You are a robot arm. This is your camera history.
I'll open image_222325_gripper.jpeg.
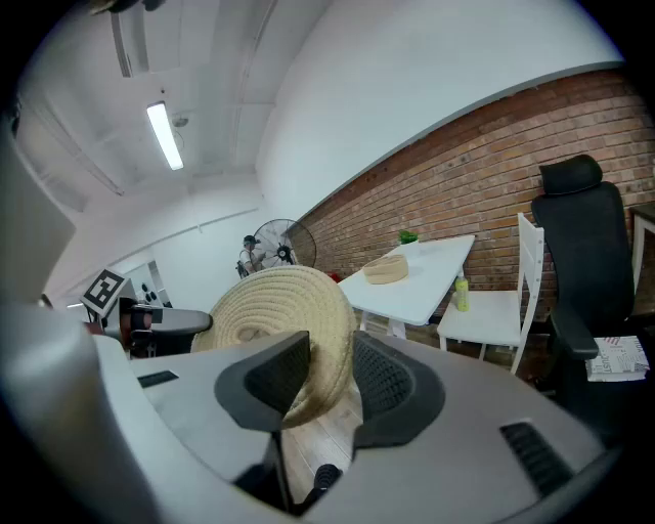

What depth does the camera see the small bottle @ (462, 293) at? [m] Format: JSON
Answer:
{"value_m": 0.63}
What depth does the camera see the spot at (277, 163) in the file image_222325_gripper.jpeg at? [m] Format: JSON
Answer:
{"value_m": 2.12}
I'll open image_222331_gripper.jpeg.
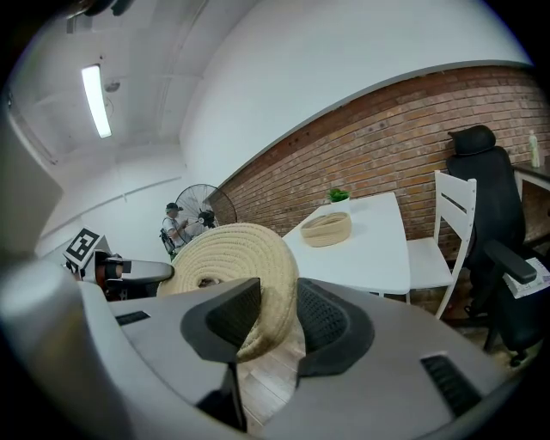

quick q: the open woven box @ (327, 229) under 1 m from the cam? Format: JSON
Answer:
{"value": true}
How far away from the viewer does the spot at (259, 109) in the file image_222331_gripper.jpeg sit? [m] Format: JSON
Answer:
{"value_m": 0.96}
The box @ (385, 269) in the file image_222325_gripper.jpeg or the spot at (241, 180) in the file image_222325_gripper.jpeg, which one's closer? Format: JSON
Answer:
{"value": "box @ (385, 269) in the file image_222325_gripper.jpeg"}
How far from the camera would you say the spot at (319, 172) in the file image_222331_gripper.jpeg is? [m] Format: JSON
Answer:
{"value_m": 1.02}
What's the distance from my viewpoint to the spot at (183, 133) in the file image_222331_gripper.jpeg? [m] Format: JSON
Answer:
{"value_m": 2.13}
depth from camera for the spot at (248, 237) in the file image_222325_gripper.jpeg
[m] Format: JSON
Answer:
{"value_m": 2.45}
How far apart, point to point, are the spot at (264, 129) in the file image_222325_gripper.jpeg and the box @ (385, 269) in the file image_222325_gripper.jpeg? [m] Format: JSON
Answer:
{"value_m": 2.91}
